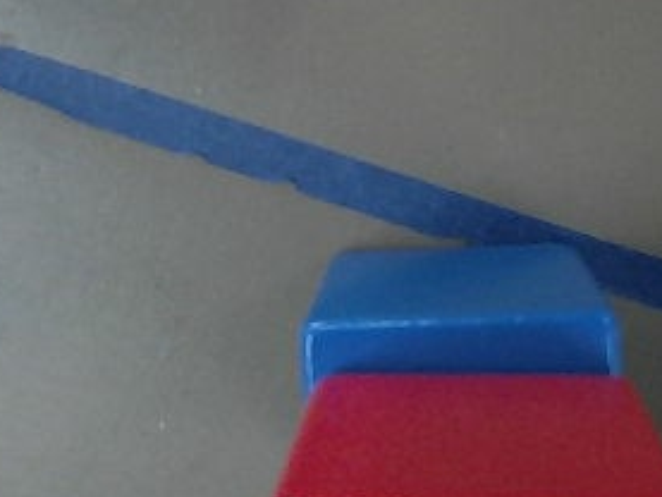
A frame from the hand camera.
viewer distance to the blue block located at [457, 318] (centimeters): 17.0
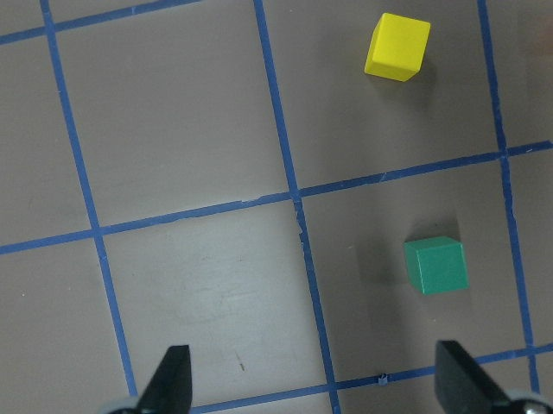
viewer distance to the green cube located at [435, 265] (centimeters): 42.2
